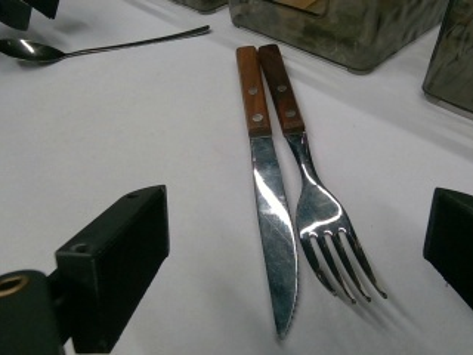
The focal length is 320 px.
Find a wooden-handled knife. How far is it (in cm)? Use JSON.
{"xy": [272, 215], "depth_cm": 14.9}
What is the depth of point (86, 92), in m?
0.247
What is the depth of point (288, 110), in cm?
19.0
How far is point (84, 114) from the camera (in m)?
0.227
